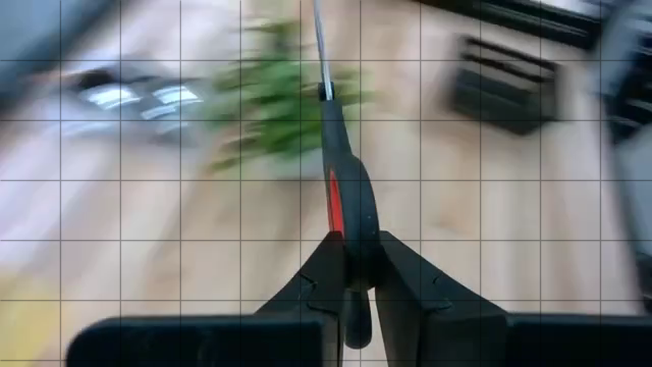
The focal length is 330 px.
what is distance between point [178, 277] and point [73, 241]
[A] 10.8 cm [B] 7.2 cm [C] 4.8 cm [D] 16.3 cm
[A]
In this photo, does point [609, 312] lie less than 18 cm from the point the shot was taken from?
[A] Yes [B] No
[B]
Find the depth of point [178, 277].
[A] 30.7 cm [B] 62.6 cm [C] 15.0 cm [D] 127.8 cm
[A]
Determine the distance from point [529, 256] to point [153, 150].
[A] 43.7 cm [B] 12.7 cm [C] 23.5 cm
[A]
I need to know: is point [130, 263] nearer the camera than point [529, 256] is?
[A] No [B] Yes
[B]
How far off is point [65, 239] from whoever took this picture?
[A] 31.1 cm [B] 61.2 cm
[A]
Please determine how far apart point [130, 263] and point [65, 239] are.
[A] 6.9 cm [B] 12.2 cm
[A]
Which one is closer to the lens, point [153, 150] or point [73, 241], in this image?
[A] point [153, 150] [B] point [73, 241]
[B]
